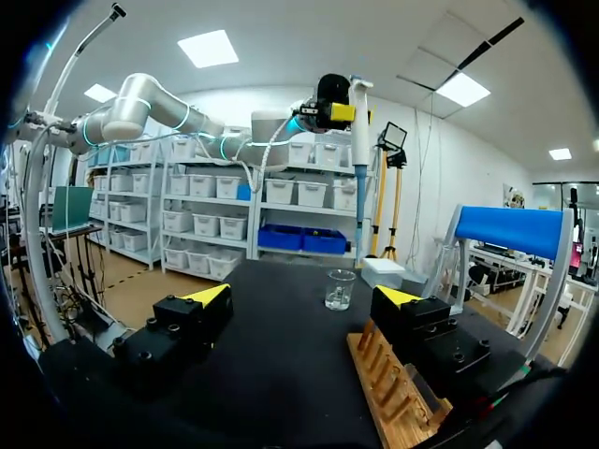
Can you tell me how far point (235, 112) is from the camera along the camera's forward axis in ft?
7.59

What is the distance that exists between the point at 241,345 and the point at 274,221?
220.1 cm

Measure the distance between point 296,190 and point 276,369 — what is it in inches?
73.04

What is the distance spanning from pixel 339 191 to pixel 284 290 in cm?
147.1

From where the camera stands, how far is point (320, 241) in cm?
183.0

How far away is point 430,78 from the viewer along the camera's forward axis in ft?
4.92

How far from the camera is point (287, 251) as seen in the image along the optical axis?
1.88 meters

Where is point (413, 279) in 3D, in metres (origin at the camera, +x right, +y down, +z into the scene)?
(0.363, 0.198, 0.561)

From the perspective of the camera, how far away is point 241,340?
0.896 ft

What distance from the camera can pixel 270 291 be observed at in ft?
1.60

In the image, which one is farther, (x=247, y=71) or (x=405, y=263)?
(x=405, y=263)

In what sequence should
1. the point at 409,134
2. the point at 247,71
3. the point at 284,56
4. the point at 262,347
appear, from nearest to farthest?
1. the point at 262,347
2. the point at 284,56
3. the point at 247,71
4. the point at 409,134

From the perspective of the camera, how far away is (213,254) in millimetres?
2012

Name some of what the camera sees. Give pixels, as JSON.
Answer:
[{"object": "rack", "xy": [393, 383]}, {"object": "beaker", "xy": [339, 288]}]

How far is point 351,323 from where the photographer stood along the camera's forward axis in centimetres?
35.9

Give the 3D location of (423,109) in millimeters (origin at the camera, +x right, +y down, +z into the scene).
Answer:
(1839, -1682, 2273)

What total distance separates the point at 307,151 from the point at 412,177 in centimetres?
152.6

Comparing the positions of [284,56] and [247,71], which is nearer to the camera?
[284,56]
